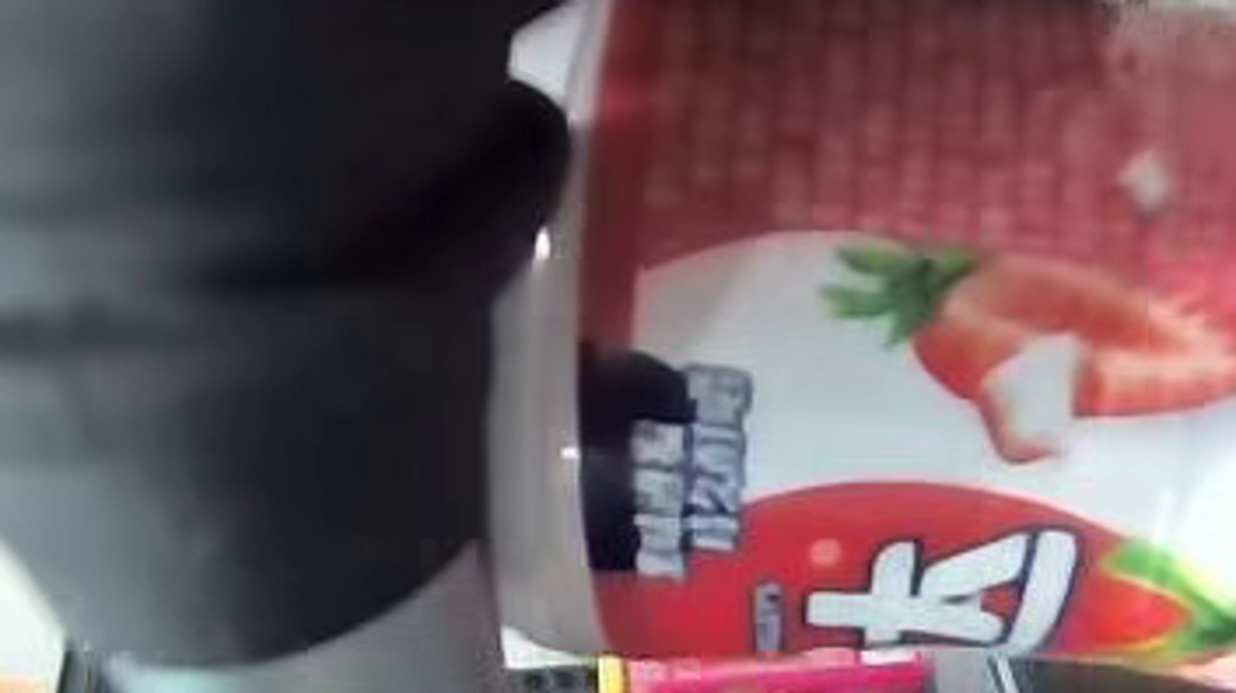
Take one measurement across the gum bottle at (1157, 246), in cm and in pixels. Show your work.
Real size: about 5.2 cm
Edges: (1120, 664), (1178, 16)
Apparent size = sqrt((1178 - 1120)^2 + (664 - 16)^2) = 651 px
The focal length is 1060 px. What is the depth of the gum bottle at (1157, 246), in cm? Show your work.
Distance = focal length * real size / apparent size = 1060 * 5.2 / 651 = 8.5 cm
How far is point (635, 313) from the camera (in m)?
0.07
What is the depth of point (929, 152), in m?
0.08
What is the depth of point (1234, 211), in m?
0.07
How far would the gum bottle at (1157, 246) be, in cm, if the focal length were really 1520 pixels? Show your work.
Distance = focal length * real size / apparent size = 1520 * 5.2 / 651 = 12.1 cm
